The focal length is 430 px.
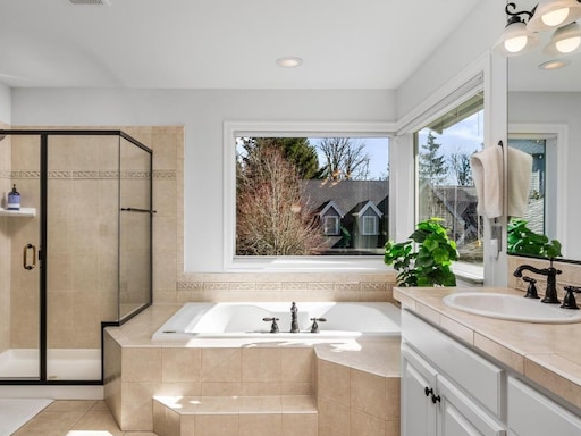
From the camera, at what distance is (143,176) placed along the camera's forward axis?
3.55 metres

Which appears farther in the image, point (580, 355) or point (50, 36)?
point (50, 36)

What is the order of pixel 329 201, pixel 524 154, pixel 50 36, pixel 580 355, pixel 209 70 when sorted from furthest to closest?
pixel 329 201, pixel 209 70, pixel 50 36, pixel 524 154, pixel 580 355

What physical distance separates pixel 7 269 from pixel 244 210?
76.3 inches

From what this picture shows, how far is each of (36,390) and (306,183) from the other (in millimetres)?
2643

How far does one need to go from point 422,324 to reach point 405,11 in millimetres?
1743

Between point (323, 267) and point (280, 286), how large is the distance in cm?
43

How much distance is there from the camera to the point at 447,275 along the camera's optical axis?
2541mm

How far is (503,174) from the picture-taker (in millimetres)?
2044

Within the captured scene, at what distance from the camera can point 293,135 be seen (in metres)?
3.86

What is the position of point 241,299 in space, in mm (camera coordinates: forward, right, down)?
(3674, -428, 700)

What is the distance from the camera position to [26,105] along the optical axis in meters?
3.68

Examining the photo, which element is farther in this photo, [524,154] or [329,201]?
[329,201]

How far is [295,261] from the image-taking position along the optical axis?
385 cm

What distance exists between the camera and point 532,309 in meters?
1.64

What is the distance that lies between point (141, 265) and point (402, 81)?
264 cm

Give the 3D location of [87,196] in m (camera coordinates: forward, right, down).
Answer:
(3.32, -1.60, -0.17)

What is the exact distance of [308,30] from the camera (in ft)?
8.67

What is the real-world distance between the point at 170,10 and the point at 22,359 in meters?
2.69

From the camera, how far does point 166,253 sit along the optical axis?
3702 millimetres

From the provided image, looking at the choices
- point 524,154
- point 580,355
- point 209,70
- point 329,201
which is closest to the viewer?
point 580,355

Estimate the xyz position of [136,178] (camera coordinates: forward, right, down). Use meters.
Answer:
(3.43, -1.25, -0.32)

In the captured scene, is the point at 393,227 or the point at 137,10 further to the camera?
the point at 393,227
